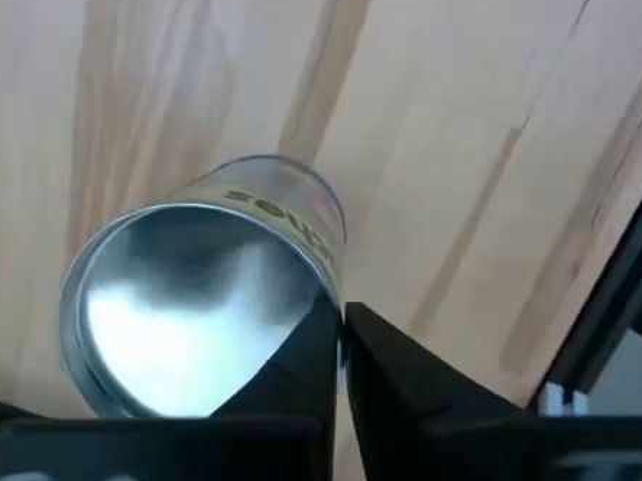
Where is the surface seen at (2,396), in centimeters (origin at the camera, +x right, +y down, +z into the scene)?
(-16.8, 8.2, 23.5)

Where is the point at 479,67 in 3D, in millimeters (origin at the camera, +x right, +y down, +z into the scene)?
(60, -66, 182)

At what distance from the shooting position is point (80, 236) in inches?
8.18

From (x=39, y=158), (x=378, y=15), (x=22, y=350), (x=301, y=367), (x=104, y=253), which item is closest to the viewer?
(x=301, y=367)

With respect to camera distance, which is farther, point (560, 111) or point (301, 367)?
point (560, 111)

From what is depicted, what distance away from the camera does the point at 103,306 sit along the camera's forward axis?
4.63 inches

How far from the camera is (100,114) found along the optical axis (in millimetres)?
192

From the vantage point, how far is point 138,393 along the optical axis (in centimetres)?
12.1

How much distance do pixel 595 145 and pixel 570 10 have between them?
0.167 ft

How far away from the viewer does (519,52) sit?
0.180m

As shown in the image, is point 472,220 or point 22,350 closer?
point 472,220

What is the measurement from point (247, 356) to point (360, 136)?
0.348 feet

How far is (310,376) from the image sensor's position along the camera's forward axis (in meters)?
0.069

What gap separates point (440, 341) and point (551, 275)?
5.5 centimetres

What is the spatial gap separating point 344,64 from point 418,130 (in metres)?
0.039

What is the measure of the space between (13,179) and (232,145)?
0.333 ft

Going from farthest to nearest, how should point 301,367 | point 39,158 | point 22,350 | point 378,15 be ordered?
point 22,350
point 39,158
point 378,15
point 301,367

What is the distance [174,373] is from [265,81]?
11.9 centimetres

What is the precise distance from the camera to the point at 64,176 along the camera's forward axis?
20.0 cm

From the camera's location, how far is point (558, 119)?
7.33 inches

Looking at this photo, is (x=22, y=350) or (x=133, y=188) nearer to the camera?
(x=133, y=188)

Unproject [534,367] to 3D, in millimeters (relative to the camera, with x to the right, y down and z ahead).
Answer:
(96, 58, 217)

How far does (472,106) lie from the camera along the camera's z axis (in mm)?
186
